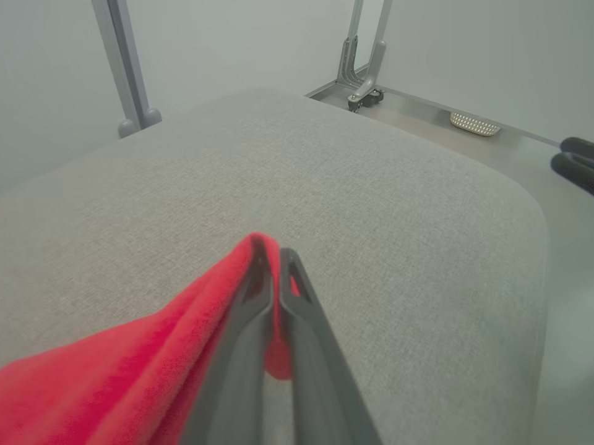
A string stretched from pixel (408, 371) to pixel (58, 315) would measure 235 mm.
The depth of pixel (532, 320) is 263 mm.
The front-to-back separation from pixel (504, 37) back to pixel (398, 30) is 175 mm.
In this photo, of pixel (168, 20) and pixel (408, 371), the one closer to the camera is pixel (408, 371).
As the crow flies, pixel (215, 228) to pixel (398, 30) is 1218 mm.
